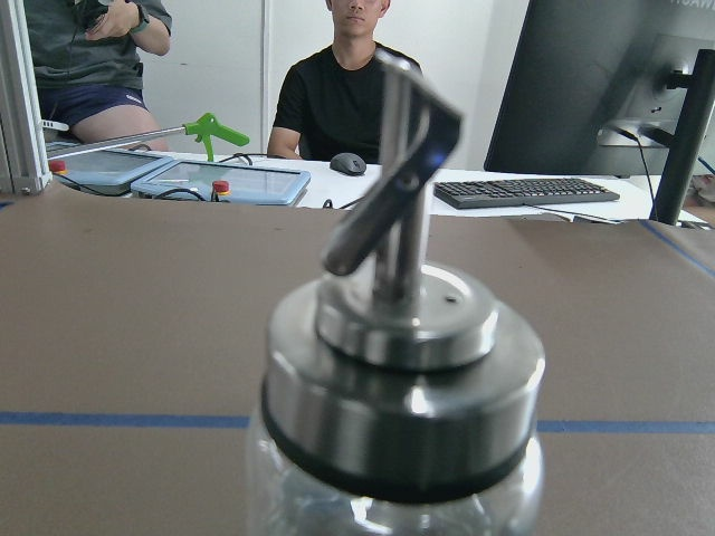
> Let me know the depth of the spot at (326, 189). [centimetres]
Approximately 111.0 centimetres.
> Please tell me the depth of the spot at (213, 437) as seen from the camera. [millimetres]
It's roughly 292 millimetres from the lens.
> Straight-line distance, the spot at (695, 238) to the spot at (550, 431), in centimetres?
About 50.8 centimetres apart.
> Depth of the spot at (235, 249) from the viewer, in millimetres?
Maybe 534 millimetres.
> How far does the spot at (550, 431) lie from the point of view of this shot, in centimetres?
About 32.0 centimetres.
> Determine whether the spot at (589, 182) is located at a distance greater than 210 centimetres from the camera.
no
